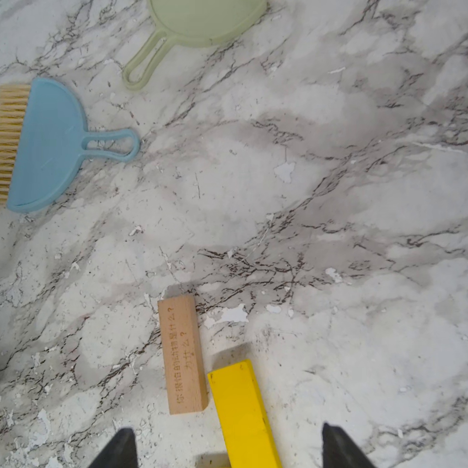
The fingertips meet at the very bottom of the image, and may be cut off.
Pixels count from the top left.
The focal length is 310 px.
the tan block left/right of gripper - left
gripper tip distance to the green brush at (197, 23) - 30 cm
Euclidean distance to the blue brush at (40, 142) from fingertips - 30 cm
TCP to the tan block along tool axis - 11 cm
